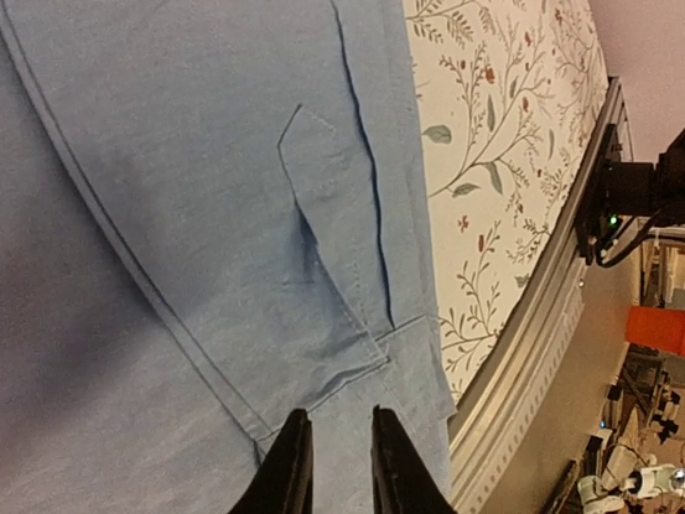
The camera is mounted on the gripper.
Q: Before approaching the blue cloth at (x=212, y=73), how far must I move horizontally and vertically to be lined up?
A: The move is 44 millimetres left and 72 millimetres up.
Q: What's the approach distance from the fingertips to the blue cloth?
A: Approx. 77 millimetres.
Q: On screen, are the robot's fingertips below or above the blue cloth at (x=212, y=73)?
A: The robot's fingertips appear below the blue cloth at (x=212, y=73) in the photo.
